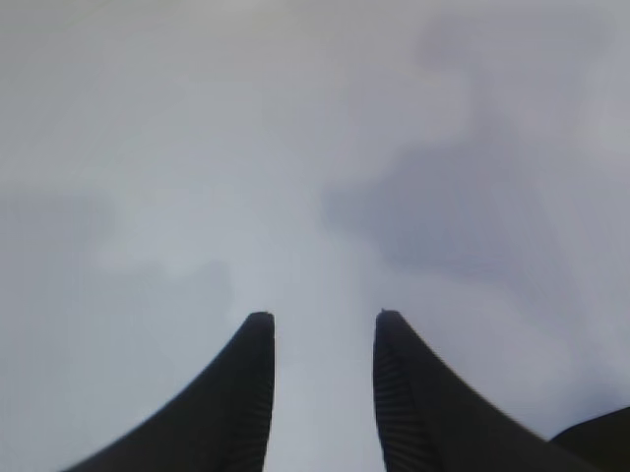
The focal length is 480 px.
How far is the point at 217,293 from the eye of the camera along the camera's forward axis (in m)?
0.26

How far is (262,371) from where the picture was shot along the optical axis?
0.325ft

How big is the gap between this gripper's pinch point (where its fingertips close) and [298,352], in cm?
13.3

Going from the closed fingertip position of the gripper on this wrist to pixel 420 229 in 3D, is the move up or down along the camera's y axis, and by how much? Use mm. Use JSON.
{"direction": "up", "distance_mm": 27}

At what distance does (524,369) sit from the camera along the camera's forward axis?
237mm

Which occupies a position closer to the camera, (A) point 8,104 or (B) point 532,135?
(B) point 532,135

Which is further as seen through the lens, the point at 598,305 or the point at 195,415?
the point at 598,305

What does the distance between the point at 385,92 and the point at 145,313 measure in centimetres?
17.6

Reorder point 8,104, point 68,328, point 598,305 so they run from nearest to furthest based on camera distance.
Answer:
point 598,305 → point 68,328 → point 8,104

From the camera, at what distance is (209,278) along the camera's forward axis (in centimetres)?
25.8

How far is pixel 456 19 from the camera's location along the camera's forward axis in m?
0.27

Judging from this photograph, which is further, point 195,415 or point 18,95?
point 18,95

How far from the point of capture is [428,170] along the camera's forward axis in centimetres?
25.7

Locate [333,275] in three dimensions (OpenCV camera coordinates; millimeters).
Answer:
(9, 29, 252)

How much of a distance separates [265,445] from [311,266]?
0.15m

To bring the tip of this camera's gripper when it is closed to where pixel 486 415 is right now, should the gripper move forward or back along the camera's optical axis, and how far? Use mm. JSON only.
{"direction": "back", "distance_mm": 45}

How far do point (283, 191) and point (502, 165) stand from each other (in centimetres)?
11.6

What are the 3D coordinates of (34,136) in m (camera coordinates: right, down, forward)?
(-0.162, -0.048, 0.281)

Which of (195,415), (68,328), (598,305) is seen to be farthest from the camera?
(68,328)

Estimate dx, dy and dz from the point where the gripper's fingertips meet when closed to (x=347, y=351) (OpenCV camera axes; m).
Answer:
(0.014, 0.035, 0.125)

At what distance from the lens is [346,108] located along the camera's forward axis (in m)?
0.27

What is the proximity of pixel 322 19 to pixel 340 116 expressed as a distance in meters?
0.06

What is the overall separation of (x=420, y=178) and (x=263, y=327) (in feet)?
0.56

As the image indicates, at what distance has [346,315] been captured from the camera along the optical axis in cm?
24.9

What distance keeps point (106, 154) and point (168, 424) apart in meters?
0.23

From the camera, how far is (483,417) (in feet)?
0.24

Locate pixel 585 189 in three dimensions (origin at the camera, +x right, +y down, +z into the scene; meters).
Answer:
(0.137, -0.016, 0.249)
